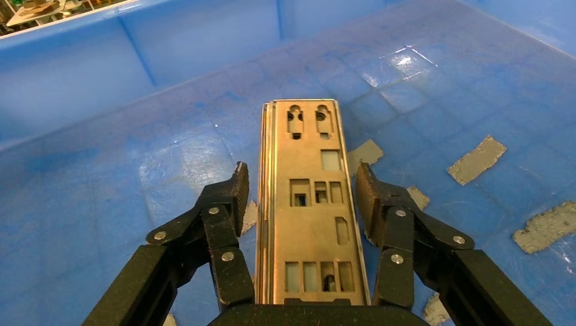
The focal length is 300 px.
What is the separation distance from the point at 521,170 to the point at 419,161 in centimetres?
7.4

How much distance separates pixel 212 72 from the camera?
325mm

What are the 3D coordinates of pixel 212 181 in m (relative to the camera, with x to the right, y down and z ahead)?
(-0.062, 0.012, 0.240)

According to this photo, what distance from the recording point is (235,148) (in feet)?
0.850

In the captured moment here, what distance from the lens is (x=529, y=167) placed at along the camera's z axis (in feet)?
0.736

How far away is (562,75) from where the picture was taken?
28.2 cm

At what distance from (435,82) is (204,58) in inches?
9.34

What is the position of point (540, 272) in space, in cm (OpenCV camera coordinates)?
(15.4, 6.5, 17.9)

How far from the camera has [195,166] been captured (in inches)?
9.87

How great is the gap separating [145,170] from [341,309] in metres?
0.229

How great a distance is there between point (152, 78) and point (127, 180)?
11.6 centimetres

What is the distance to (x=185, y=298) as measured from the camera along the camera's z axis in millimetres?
189

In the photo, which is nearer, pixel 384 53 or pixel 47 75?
pixel 47 75

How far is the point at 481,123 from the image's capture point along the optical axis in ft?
0.837

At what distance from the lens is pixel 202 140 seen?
268 millimetres

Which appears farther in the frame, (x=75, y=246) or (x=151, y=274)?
(x=75, y=246)

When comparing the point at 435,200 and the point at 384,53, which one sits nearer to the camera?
the point at 435,200

